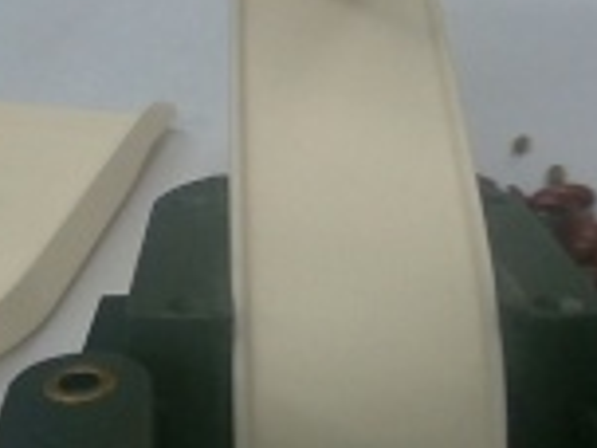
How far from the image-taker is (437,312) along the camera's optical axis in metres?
0.079

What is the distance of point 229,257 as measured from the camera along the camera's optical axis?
0.089 meters

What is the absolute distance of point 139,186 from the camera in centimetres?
24.9

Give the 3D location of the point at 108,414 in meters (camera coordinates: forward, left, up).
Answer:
(0.068, 0.015, -0.015)

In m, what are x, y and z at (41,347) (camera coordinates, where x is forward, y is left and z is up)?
(0.217, 0.066, -0.032)

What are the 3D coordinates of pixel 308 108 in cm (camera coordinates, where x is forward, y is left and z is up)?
(9.1, -0.1, 1.2)

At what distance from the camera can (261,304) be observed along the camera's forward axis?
7.9cm

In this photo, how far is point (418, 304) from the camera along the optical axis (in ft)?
0.260

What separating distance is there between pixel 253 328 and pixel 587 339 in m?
0.031

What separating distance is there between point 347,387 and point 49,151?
0.211 meters

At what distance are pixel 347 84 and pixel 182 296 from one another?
2.9 cm

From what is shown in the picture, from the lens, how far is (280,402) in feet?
0.248

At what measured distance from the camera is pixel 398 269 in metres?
0.081

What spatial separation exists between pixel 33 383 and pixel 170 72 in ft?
0.721

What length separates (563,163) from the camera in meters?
0.213

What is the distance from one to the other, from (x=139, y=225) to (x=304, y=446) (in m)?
0.169

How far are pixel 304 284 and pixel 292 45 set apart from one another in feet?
0.098

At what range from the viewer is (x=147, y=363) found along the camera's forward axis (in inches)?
3.11
